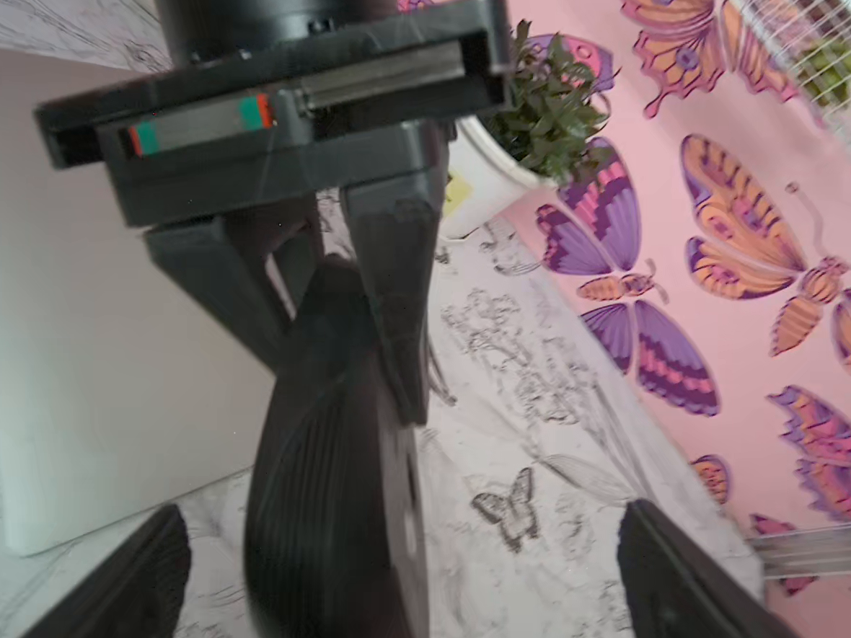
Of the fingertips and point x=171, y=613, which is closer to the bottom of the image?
Point x=171, y=613.
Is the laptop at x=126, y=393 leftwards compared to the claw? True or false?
True.
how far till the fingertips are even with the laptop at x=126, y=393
Approx. 6.5 in.
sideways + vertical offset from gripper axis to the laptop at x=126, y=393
6.7 in to the left / 4.5 in down.
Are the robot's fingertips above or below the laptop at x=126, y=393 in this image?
Below.
